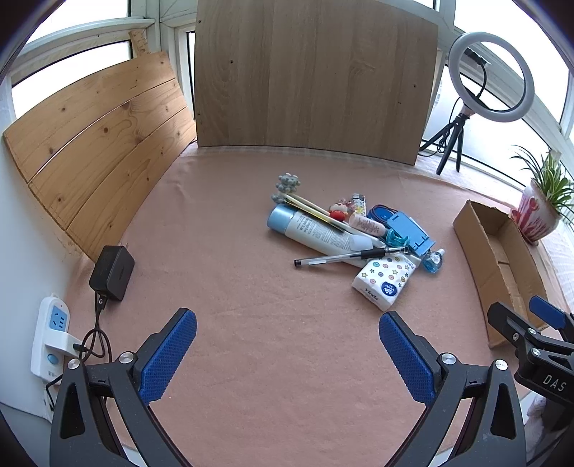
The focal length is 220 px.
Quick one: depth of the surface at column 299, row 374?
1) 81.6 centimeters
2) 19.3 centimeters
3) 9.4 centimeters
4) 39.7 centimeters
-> 2) 19.3 centimeters
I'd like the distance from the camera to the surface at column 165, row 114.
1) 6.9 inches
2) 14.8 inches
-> 2) 14.8 inches
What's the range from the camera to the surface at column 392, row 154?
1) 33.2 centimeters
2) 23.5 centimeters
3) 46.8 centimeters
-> 3) 46.8 centimeters
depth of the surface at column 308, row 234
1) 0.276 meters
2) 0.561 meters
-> 1) 0.276 meters
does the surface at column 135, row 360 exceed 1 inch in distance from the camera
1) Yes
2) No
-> 1) Yes
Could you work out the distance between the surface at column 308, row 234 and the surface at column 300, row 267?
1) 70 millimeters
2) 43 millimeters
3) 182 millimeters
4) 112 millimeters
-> 2) 43 millimeters
